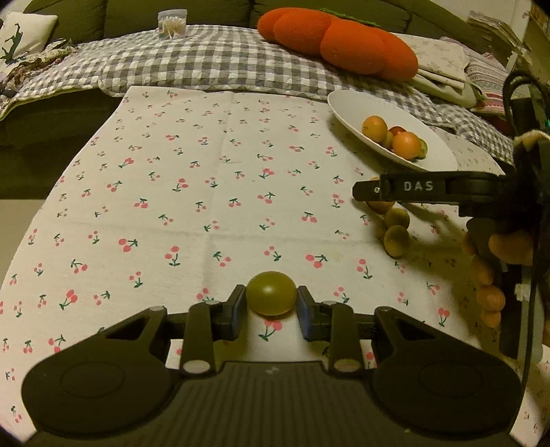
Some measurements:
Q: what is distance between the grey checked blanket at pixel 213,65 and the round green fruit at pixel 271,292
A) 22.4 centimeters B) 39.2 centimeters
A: B) 39.2 centimeters
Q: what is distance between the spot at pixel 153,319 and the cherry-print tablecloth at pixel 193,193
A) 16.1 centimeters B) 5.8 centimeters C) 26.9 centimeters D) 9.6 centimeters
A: A) 16.1 centimeters
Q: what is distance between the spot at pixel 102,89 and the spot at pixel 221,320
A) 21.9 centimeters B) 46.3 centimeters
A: B) 46.3 centimeters
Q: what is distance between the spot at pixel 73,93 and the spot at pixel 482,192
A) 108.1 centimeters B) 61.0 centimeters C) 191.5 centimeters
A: B) 61.0 centimeters
